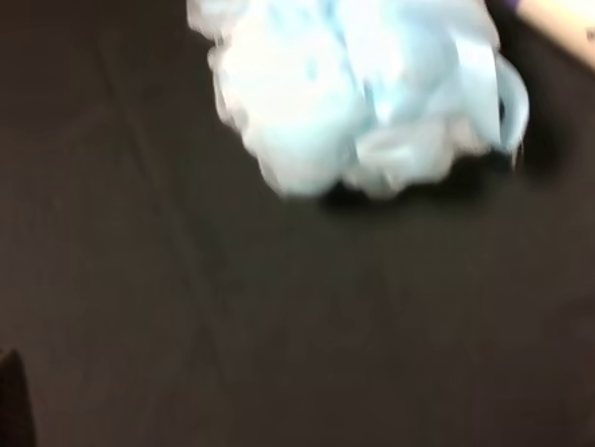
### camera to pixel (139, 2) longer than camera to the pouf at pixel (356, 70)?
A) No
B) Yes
B

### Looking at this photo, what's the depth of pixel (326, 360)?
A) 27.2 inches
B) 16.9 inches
B

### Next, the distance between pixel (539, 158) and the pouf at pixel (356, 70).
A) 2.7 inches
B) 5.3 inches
B

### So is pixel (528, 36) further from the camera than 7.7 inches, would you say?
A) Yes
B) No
A

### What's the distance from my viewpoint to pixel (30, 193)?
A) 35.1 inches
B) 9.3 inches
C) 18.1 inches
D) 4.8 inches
C

